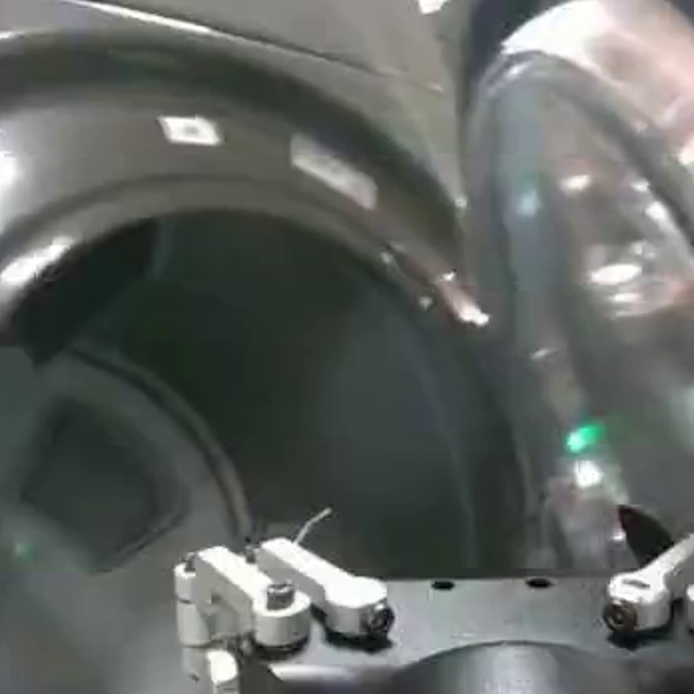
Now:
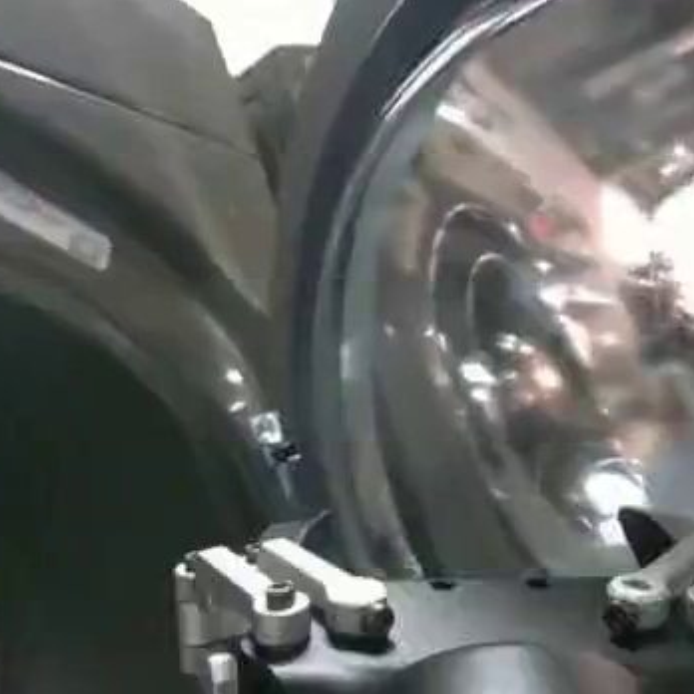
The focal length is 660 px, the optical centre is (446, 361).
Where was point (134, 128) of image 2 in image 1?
[383, 90]
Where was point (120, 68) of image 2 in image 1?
[367, 39]
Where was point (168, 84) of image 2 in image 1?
[397, 46]
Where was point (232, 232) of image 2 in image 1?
[455, 170]
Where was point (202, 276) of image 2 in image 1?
[439, 209]
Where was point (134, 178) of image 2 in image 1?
[388, 132]
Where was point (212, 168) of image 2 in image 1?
[435, 116]
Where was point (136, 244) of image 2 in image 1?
[394, 186]
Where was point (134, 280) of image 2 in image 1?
[395, 215]
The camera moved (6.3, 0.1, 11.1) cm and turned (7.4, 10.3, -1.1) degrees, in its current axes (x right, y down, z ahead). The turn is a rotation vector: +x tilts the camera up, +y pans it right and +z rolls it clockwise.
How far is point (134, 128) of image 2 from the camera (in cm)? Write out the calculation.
In image 1: (383, 90)
Lens distortion: small
With the camera's turn undone = (383, 90) rotated by (-7.4, -10.3, 1.1) degrees = (270, 176)
Parallax in x = 270 - 134 = 136 px
Pixels from centre = 270 - 446 = -176 px
Depth = (focal length * move right - pixels from centre * move ahead) / parallax = (660 * 6.3 - (-176) * 11.1) / 136 = (4158 - (-1953.6)) / 136 = 6111.6 / 136 = 44.9 cm
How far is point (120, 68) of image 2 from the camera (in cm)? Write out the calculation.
In image 1: (367, 39)
Lens distortion: small
With the camera's turn undone = (367, 39) rotated by (-7.4, -10.3, 1.1) degrees = (256, 127)
Parallax in x = 256 - 120 = 136 px
Pixels from centre = 256 - 446 = -190 px
Depth = (focal length * move right - pixels from centre * move ahead) / parallax = (660 * 6.3 - (-190) * 11.1) / 136 = (4158 - (-2109)) / 136 = 6267 / 136 = 46.1 cm
